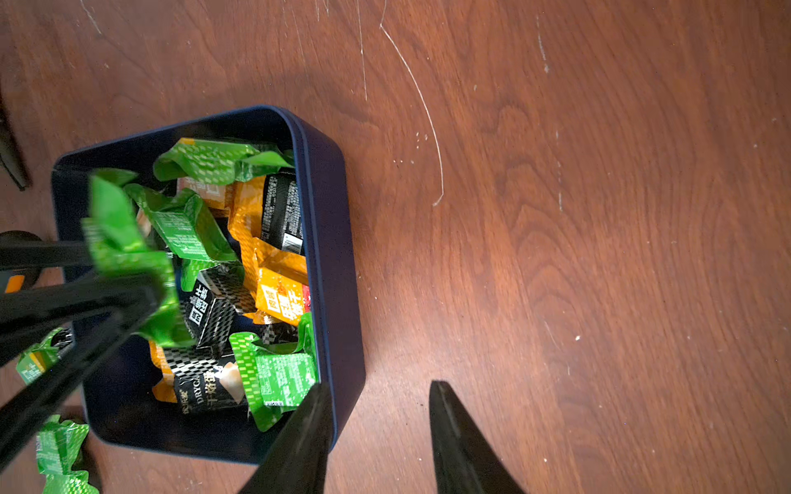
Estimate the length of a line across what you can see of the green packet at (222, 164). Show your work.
True size ≈ 2.5 cm
Edge pixels: (222, 184), (224, 141)
Size in the image = √((224 − 222)² + (184 − 141)²) = 43 px
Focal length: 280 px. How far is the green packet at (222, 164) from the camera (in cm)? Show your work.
Distance = focal length × true size ÷ size in the image = 280 × 2.5 ÷ 43 = 16.3 cm
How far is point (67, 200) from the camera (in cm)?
19.6
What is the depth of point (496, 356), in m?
0.178
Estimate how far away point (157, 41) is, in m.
0.224
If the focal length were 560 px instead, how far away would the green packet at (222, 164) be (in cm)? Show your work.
Distance = focal length × true size ÷ size in the image = 560 × 2.5 ÷ 43 = 32.6 cm
